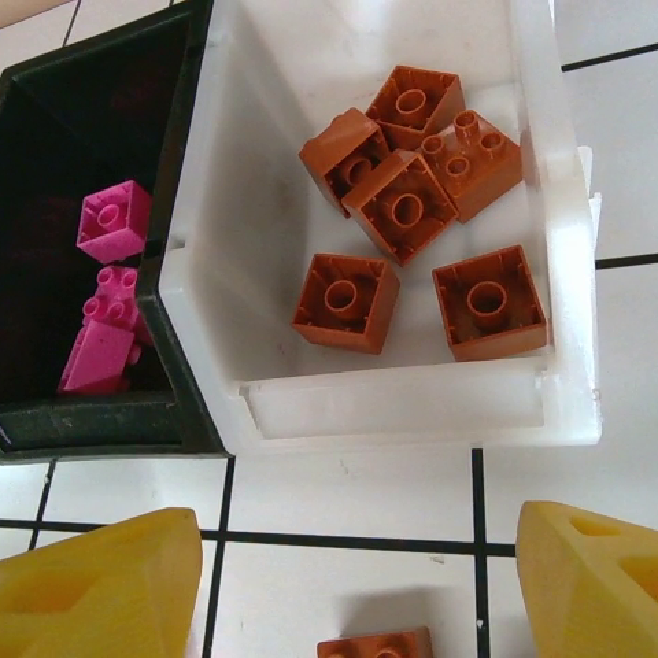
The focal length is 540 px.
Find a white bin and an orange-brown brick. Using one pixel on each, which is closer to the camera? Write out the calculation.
White bin: at (287, 65), depth: about 23.7 cm
Orange-brown brick: at (473, 158), depth: about 21.1 cm
Depths: 21.1 < 23.7
Answer: orange-brown brick
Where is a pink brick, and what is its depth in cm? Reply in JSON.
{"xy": [114, 222], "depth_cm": 27.0}
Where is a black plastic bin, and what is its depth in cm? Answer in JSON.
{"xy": [92, 115], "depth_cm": 27.0}
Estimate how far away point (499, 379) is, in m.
0.151
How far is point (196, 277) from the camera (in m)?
0.166
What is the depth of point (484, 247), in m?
0.216
